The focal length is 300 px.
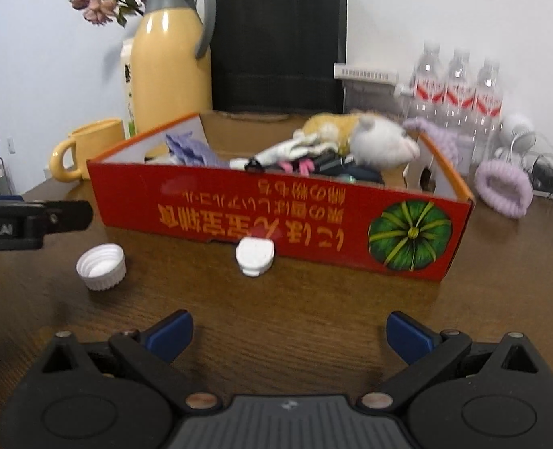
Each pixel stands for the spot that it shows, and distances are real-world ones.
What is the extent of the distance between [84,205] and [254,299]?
12.7 cm

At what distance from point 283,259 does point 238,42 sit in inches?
18.13

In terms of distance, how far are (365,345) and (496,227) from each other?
25.3 cm

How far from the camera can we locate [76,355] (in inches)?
2.53

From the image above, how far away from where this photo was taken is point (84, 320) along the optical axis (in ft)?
0.554

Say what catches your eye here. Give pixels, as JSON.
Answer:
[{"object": "fluffy purple band", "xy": [501, 190]}]

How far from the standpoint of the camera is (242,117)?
413mm

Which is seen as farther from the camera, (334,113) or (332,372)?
(334,113)

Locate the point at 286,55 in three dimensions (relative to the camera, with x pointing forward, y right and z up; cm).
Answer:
(47.0, 1.5, 30.0)

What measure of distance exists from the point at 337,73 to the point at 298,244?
32.3 centimetres

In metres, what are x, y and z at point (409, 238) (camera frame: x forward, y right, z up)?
(0.192, 0.091, -0.009)

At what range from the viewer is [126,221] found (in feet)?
0.867

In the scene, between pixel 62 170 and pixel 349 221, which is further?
pixel 62 170

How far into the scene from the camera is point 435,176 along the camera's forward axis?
0.845ft

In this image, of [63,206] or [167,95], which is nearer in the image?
[63,206]

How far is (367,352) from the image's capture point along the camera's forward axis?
15.5 cm

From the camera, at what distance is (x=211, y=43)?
1.650 ft

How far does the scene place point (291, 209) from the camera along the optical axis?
0.680 feet
